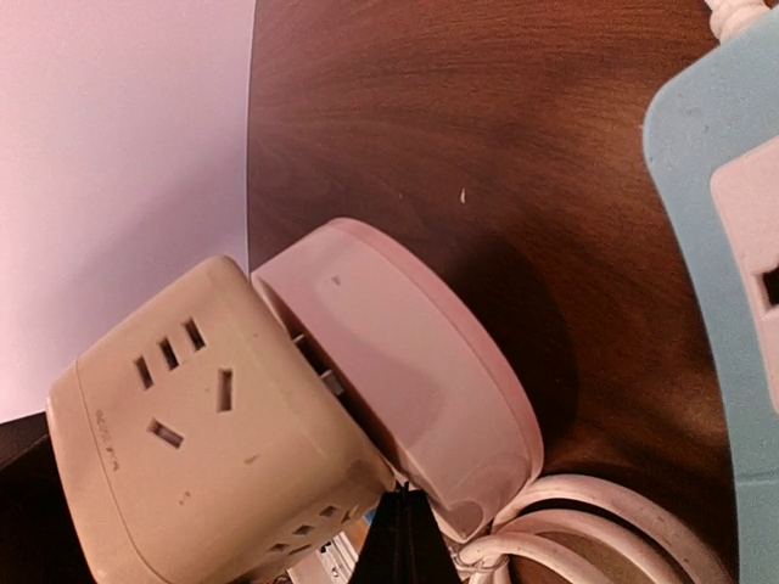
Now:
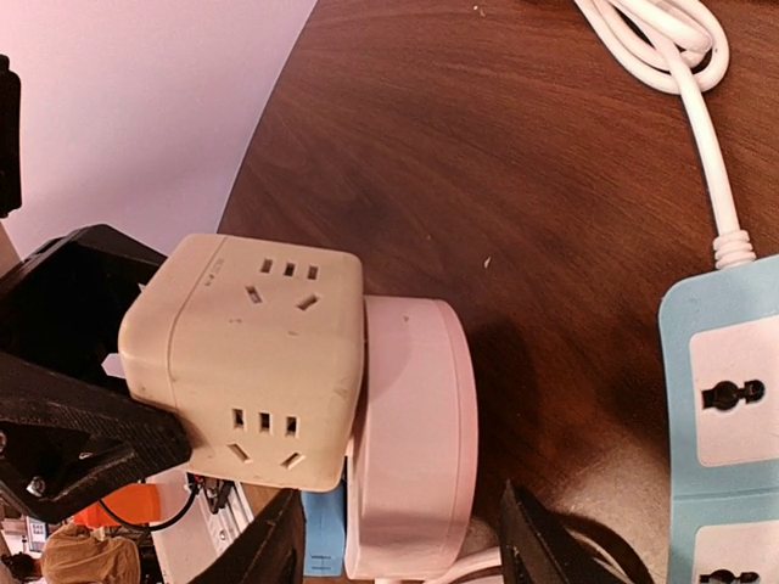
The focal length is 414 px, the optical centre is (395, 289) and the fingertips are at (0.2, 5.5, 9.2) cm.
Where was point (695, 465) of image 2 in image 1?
[766, 412]
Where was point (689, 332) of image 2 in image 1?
[705, 170]
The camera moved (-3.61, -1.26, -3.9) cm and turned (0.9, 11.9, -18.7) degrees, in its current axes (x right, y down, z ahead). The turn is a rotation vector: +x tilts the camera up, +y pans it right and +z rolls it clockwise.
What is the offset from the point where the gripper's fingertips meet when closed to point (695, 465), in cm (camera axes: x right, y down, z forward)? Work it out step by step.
In image 1: (766, 412)
Lens distortion: too large to triangulate
Estimated depth ≈ 7.7 cm
Right of the camera ≈ 7.4 cm
Down from the camera ≈ 4.3 cm
From the fingertips = (right, down, depth) - fingertips = (7.4, 4.3, 7.7) - (0.2, 5.5, 9.2) = (7.2, -1.2, -1.5) cm
Between the fingers? no
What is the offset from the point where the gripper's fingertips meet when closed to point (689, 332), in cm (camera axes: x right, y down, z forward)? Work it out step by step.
In image 1: (705, 170)
Lens distortion: too large to triangulate
Estimated depth ≈ 8.5 cm
Right of the camera ≈ 7.3 cm
Down from the camera ≈ 1.1 cm
From the fingertips = (right, down, depth) - fingertips = (7.3, 1.1, 8.5) - (0.2, 5.5, 9.2) = (7.1, -4.4, -0.7) cm
Between the fingers? no
